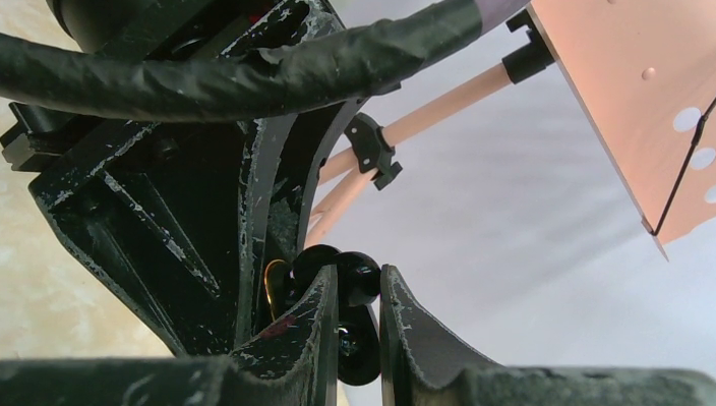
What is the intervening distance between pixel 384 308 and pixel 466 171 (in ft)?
1.674

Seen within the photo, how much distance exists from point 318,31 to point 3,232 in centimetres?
39.8

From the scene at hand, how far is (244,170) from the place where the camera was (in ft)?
0.397

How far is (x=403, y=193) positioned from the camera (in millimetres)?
634

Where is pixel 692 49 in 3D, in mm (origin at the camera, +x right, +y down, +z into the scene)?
(229, -105, 293)

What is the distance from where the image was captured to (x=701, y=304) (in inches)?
18.67

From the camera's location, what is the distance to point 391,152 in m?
0.412

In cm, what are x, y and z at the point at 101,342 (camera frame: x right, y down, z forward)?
(-23.5, 12.8, 40.4)

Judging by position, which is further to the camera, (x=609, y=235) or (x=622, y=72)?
(x=609, y=235)

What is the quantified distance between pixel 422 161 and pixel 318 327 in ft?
1.783

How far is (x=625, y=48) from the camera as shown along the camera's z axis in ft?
0.947

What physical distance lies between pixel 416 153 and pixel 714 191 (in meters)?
0.354

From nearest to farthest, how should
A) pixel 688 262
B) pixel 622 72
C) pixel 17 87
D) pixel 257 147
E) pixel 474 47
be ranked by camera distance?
1. pixel 17 87
2. pixel 257 147
3. pixel 622 72
4. pixel 688 262
5. pixel 474 47

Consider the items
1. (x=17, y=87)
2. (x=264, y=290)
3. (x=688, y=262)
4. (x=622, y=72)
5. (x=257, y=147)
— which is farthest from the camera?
(x=688, y=262)

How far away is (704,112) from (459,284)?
35.4 centimetres

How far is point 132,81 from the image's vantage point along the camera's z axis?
0.076 metres

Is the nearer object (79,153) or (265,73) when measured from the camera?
(265,73)

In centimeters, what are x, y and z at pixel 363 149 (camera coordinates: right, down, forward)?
(0.5, -4.9, 40.3)

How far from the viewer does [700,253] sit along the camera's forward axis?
473 millimetres

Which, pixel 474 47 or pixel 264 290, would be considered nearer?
pixel 264 290

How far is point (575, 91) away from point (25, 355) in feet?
1.504

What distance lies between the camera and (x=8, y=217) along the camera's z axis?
1.263 feet

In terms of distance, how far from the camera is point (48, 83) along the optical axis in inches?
2.90
